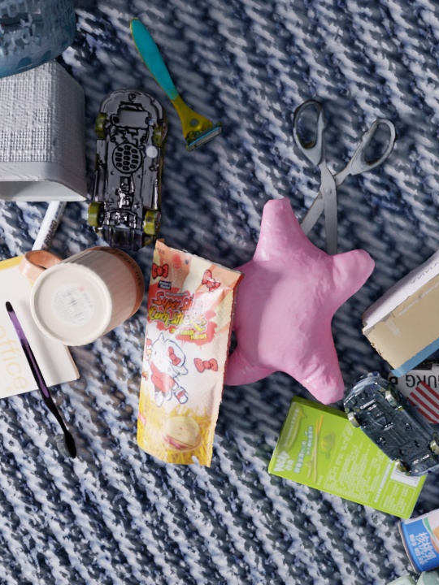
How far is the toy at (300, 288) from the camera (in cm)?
72.8
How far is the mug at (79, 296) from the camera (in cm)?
72.2
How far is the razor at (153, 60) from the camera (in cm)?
71.7
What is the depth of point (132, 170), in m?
0.708
